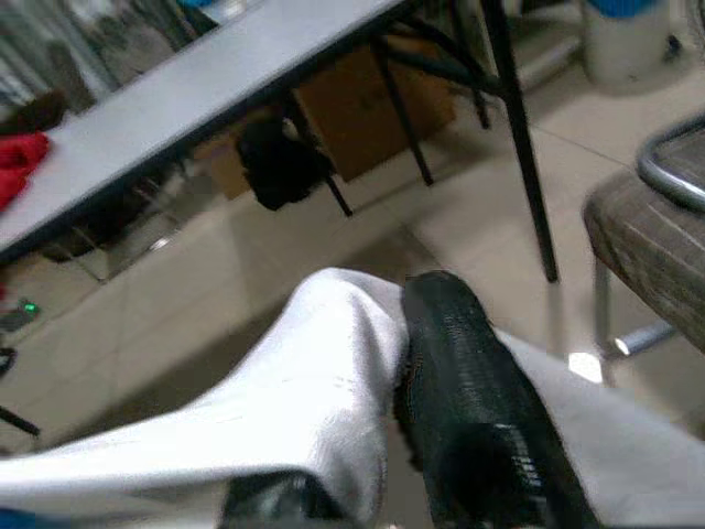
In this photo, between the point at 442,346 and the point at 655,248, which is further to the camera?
the point at 655,248

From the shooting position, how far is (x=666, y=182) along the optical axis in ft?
1.63

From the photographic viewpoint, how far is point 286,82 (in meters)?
0.56

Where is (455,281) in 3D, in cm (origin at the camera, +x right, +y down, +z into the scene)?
(2.0, 0.5, 8.3)

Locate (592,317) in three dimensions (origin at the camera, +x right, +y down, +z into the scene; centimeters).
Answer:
(48.8, 12.3, 88.5)

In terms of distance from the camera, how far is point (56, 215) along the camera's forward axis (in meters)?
0.55

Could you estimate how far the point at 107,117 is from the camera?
89.2 cm

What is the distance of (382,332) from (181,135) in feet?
1.76

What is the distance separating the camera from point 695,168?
0.51m

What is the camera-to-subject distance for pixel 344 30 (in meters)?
0.54

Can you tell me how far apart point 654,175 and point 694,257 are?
0.11 meters

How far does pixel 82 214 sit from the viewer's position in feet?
1.86

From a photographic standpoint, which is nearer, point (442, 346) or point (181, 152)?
point (442, 346)

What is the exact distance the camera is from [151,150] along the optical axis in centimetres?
54.2

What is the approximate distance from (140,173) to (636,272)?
0.63 metres

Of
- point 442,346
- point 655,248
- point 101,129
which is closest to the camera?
point 442,346

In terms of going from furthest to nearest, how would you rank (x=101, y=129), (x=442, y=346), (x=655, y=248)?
1. (x=101, y=129)
2. (x=655, y=248)
3. (x=442, y=346)

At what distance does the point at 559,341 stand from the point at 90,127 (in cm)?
105.3

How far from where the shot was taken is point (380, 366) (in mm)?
74

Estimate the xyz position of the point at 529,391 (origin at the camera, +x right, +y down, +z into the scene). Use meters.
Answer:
(0.026, 0.019, 0.063)

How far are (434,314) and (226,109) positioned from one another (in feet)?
1.74

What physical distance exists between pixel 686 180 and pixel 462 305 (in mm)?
552
